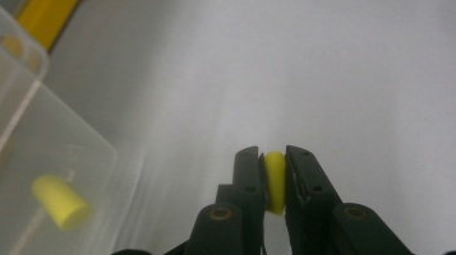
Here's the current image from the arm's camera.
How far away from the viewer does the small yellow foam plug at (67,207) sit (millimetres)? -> 102 mm
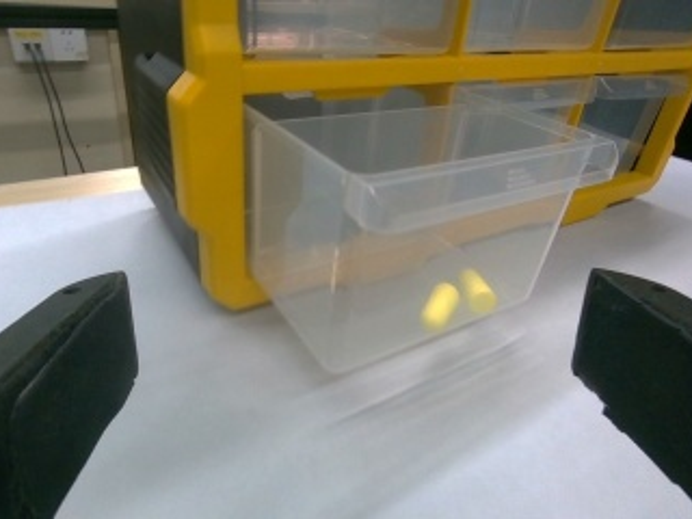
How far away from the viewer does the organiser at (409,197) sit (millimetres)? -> 132 mm
